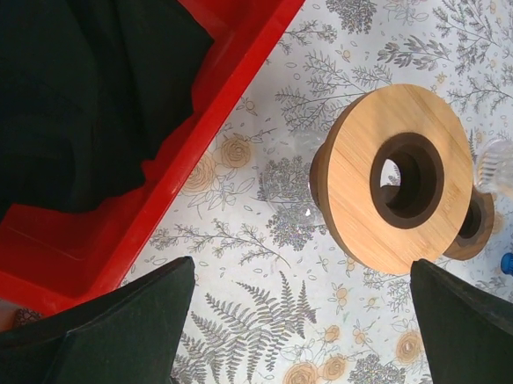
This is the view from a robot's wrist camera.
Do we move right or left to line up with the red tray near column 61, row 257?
My answer: left.
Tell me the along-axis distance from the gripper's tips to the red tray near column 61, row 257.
Approx. 66 millimeters.
